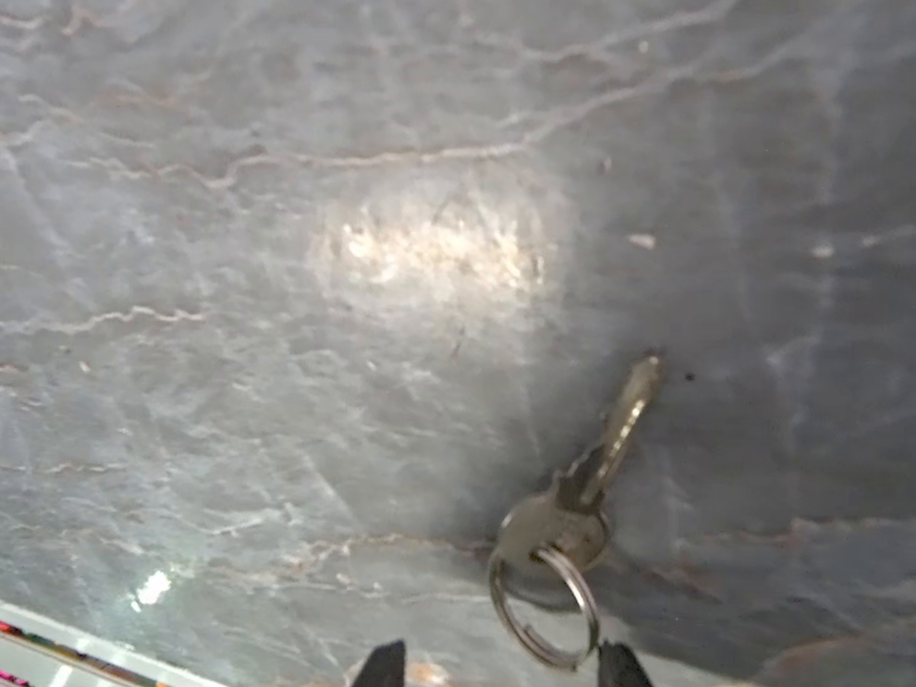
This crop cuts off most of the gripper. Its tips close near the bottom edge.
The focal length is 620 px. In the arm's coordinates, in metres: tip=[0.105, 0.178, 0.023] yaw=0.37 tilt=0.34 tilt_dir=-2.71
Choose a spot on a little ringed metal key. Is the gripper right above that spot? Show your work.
Little ringed metal key: at (555, 533)
Where the gripper would land: (517, 610)
Offset right in the image ≈ 0.006 m
Offset up in the image ≈ 0.017 m
Image right, in the arm's axes = (cos(yaw), sin(yaw)) = (cos(0.37), sin(0.37)) = (0.932, 0.362)
Image up, in the arm's axes = (-sin(yaw), cos(yaw)) = (-0.362, 0.932)
Move = offset right × image right + offset up × image up = 0.006 × (0.932, 0.362) + 0.017 × (-0.362, 0.932) = (-0.001, 0.018) m
New position = tip + move = (0.105, 0.178) + (-0.001, 0.018) = (0.104, 0.196) m
Distance to move = √((-0.001)² + 0.018²) = 0.018 m
Lined up (within 0.02 m)? 0.018 < 0.02, so yes
